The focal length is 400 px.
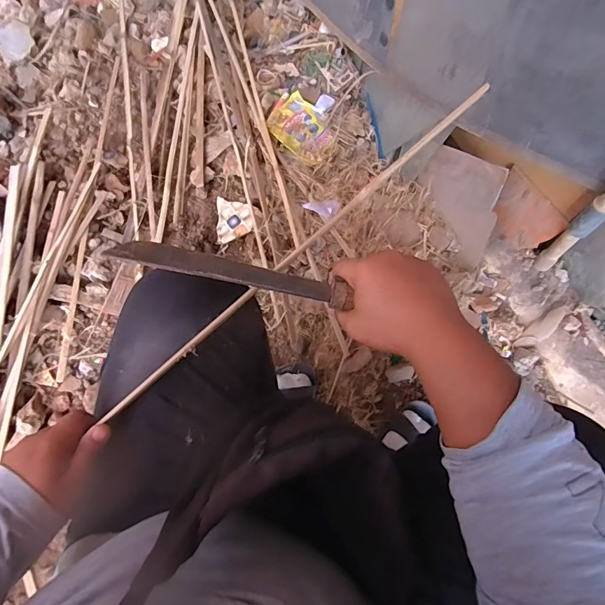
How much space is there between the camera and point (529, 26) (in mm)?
543

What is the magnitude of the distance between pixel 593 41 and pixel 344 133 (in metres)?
0.506

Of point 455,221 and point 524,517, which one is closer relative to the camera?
point 524,517

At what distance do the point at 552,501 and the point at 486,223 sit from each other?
627 millimetres

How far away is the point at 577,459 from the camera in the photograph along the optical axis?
0.270 meters

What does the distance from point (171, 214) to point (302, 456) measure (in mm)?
734

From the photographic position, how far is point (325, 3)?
0.906 meters

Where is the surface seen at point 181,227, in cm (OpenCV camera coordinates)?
(-27.0, -16.6, 89.8)

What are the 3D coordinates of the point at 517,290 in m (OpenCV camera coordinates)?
(0.430, -0.024, 0.805)

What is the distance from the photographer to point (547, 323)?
774 millimetres

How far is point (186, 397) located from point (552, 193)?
0.708 meters

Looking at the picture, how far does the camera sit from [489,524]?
0.904 feet

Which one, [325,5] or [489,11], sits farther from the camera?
[325,5]

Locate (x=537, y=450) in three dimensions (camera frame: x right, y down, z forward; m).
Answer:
(0.159, 0.100, 0.272)

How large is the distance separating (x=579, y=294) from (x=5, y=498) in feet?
2.976

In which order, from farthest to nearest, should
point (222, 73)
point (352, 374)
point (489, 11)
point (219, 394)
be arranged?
point (222, 73) > point (352, 374) > point (489, 11) > point (219, 394)

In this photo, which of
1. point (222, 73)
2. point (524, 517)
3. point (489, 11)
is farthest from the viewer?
point (222, 73)

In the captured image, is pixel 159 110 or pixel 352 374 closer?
pixel 352 374

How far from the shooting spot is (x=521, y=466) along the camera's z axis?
0.270 m

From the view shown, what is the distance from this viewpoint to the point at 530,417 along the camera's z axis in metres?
0.282

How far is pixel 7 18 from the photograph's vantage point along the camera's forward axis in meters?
1.087

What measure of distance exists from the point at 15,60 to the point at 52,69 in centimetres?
9.1

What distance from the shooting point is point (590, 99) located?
1.787ft
